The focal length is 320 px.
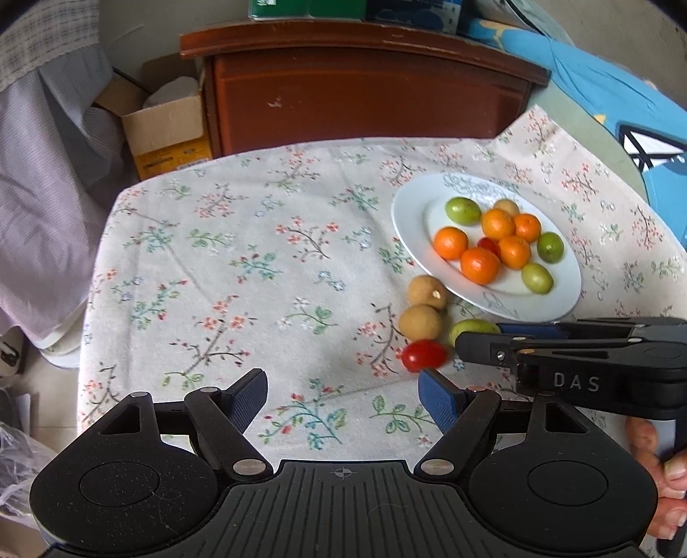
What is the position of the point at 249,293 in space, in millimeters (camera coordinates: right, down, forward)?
(-70, -2, 227)

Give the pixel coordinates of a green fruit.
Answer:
(468,329)

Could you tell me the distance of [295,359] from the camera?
7.83 inches

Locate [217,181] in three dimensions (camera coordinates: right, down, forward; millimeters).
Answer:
(-136, -124, 309)

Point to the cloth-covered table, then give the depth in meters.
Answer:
(241,266), 0.242 meters

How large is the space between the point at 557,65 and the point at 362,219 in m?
0.402

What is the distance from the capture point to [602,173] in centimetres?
29.0

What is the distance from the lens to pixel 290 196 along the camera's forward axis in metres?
0.301

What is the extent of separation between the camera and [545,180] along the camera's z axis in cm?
38.0

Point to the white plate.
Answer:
(558,296)

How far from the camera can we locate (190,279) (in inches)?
9.05

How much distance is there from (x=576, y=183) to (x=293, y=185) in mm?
371

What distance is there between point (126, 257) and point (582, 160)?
1.760ft

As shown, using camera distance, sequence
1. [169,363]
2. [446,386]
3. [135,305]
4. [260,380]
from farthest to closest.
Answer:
[135,305], [169,363], [260,380], [446,386]

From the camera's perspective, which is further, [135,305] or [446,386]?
[135,305]

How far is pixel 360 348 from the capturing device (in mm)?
208

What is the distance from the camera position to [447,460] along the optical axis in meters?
0.061

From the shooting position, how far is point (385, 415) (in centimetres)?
18.0

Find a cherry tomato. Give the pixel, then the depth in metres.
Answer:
(425, 355), 0.189 metres

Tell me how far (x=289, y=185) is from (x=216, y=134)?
111mm

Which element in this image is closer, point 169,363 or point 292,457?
point 292,457
